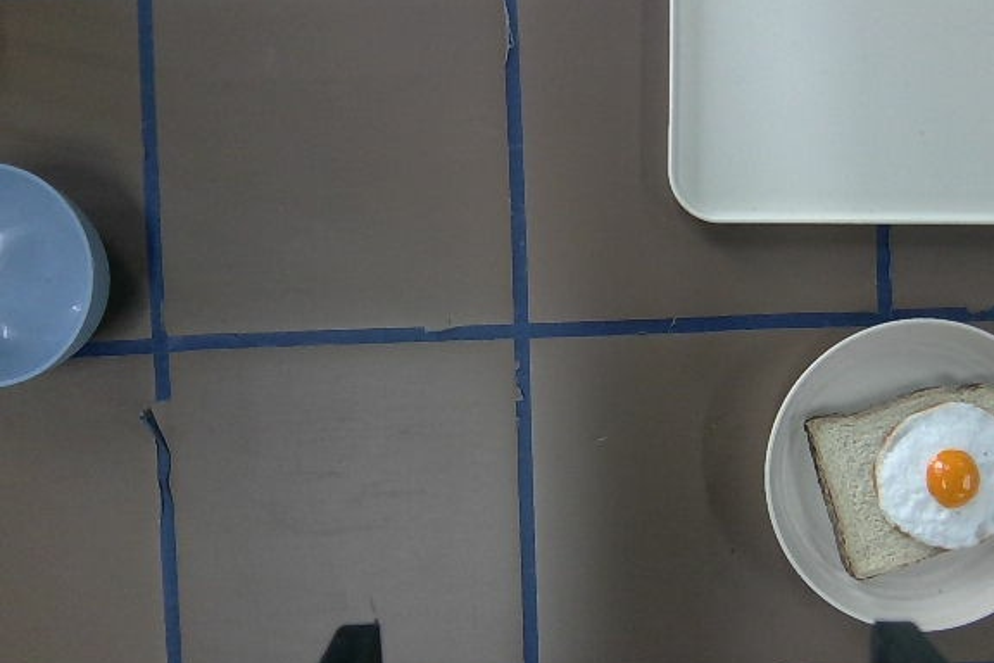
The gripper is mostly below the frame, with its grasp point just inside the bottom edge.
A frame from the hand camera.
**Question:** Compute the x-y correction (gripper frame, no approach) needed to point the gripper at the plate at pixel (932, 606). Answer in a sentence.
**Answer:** Aligning the claw with the plate at pixel (932, 606) in the end effector's frame takes 8.9 inches right and 5.6 inches down.

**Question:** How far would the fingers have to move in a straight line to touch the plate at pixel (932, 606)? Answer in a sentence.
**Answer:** Distance from the claw tips to the plate at pixel (932, 606) is estimated at 17.1 inches.

